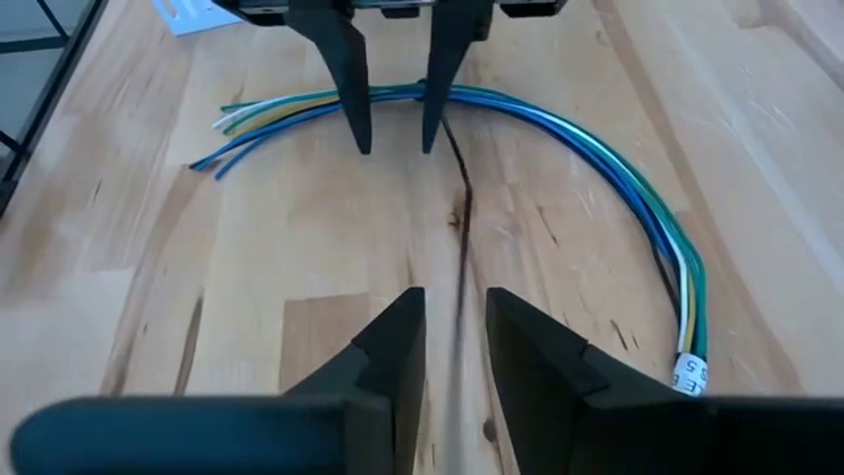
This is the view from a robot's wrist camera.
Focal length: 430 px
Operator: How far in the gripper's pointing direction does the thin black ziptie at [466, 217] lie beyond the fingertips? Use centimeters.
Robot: 12.8 centimetres
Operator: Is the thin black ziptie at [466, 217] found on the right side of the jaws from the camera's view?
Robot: Yes
